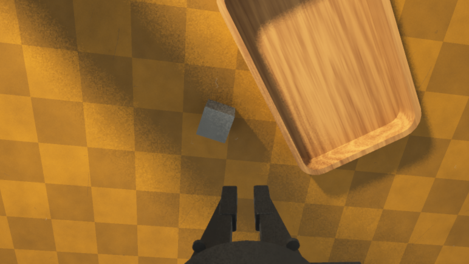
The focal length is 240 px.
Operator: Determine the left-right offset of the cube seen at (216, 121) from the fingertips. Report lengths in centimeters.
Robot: left 2.5 centimeters
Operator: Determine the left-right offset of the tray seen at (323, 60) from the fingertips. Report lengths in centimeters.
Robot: right 7.3 centimeters
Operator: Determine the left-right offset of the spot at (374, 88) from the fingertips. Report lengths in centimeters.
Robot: right 12.6 centimeters
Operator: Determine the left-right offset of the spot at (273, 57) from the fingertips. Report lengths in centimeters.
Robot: right 2.7 centimeters
